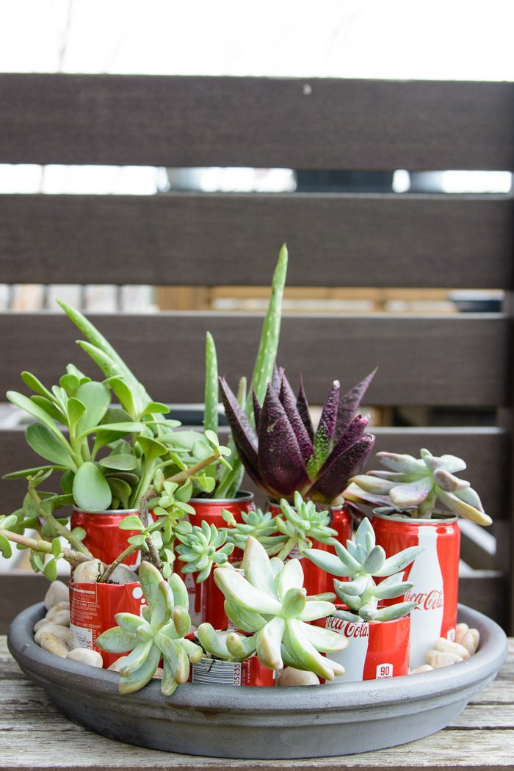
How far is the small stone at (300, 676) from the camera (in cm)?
120.4
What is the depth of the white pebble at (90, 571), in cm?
130.5
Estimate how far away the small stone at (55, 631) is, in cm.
144.6
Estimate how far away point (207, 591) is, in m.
1.461
